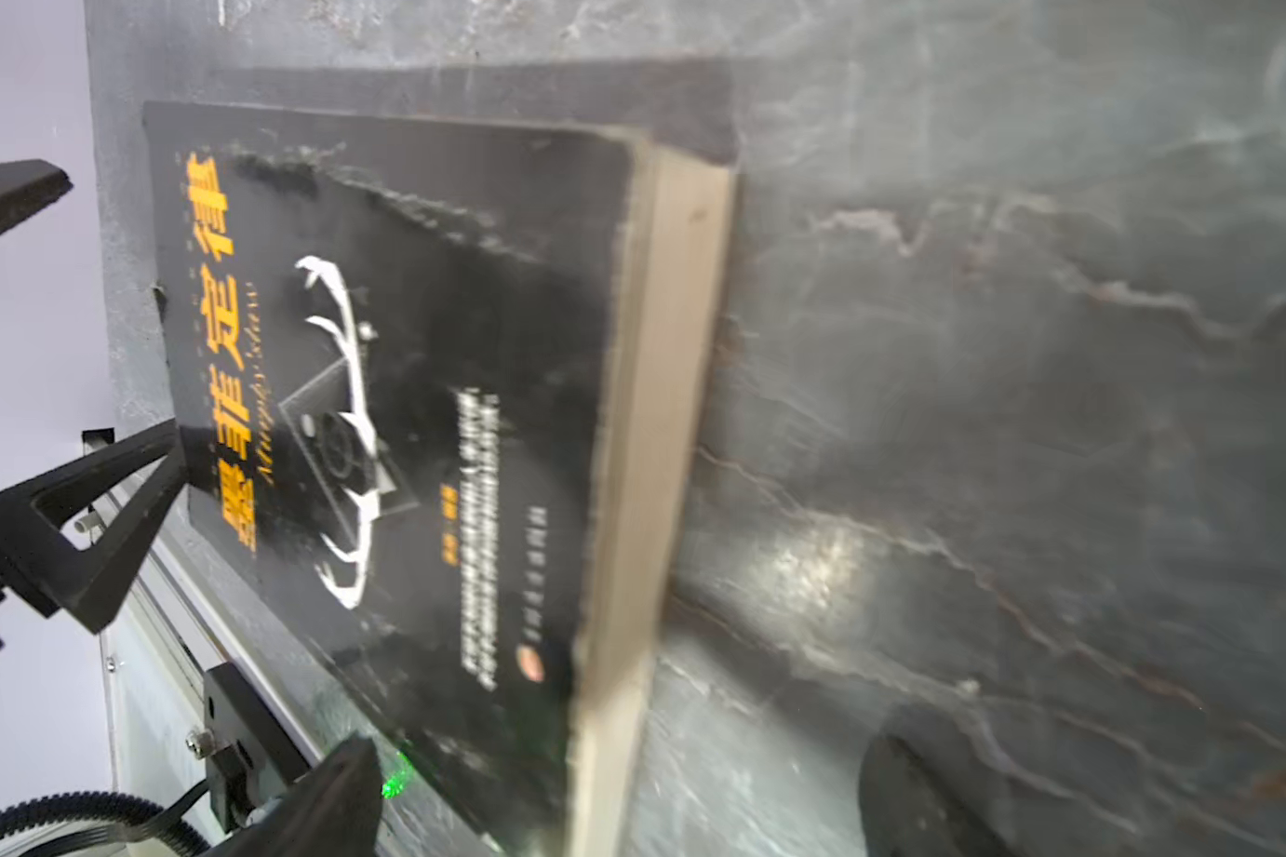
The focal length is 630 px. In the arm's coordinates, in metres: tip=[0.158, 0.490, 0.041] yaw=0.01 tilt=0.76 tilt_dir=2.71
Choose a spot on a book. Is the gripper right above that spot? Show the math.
Book: at (439, 297)
Going straight down, the gripper lands at: (704, 691)
Gap right in the picture ≈ -0.046 m
Gap up in the picture ≈ 0.066 m
Picture right, in the arm's axes = (cos(yaw), sin(yaw)) = (cos(0.01), sin(0.01)) = (1.000, 0.010)
Picture up, in the arm's axes = (-sin(yaw), cos(yaw)) = (-0.010, 1.000)
Move = gap right × picture right + gap up × picture up = -0.046 × (1.000, 0.010) + 0.066 × (-0.010, 1.000) = (-0.047, 0.066) m
Goal = tip + move = (0.158, 0.490) + (-0.047, 0.066) = (0.111, 0.556) m
Distance to move = √((-0.047)² + 0.066²) = 0.081 m
Lined up (within 0.02 m)? 0.081 ≥ 0.02, so no
